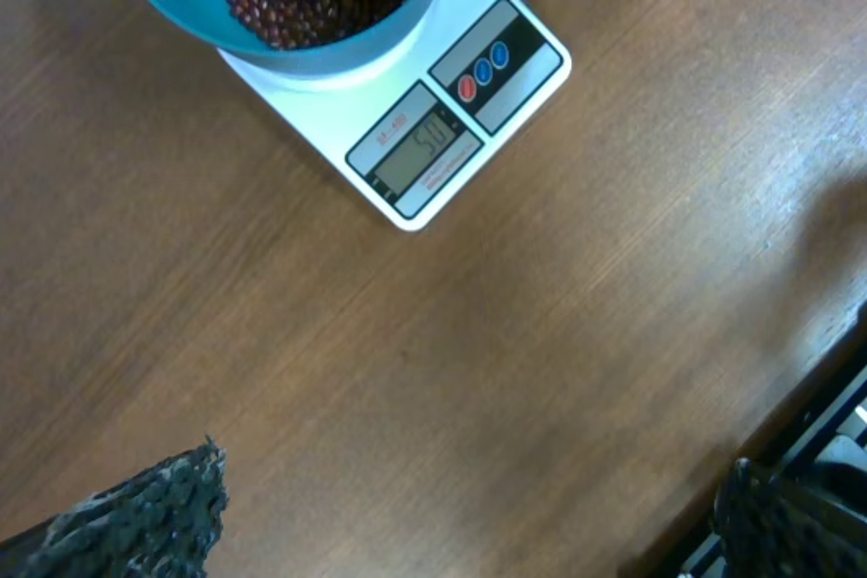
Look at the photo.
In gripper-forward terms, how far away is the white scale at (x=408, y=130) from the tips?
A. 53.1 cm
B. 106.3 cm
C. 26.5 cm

C

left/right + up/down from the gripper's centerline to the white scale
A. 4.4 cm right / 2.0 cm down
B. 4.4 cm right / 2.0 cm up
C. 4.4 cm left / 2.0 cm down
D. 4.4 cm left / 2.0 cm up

D

